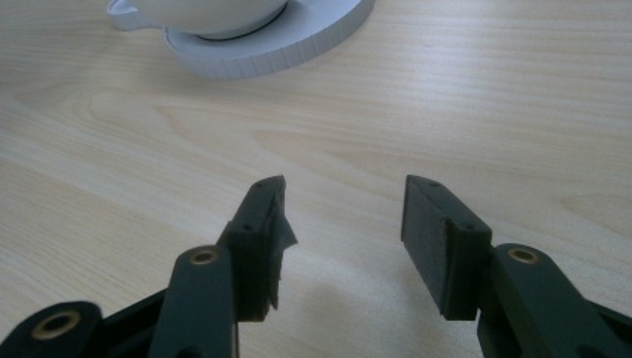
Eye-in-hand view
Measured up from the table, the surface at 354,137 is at 0 cm.
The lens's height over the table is 12 cm.
